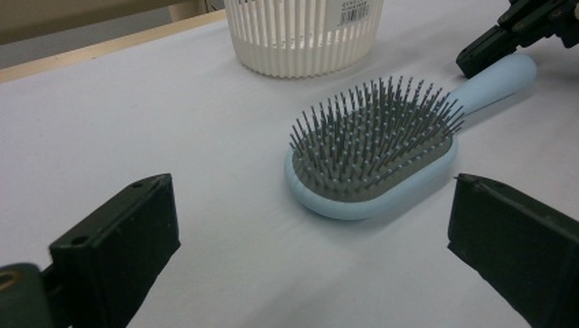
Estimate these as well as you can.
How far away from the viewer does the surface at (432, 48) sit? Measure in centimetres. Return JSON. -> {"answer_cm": 33}
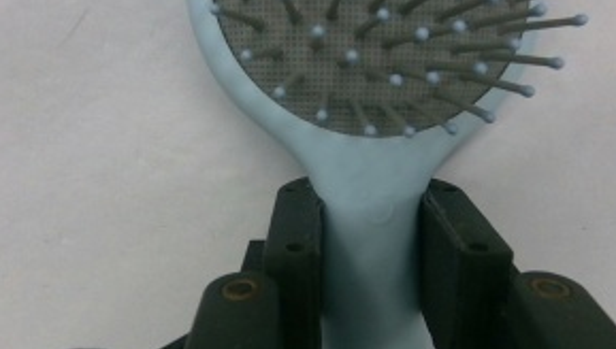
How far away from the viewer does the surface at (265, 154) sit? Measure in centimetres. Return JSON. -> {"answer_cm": 11}
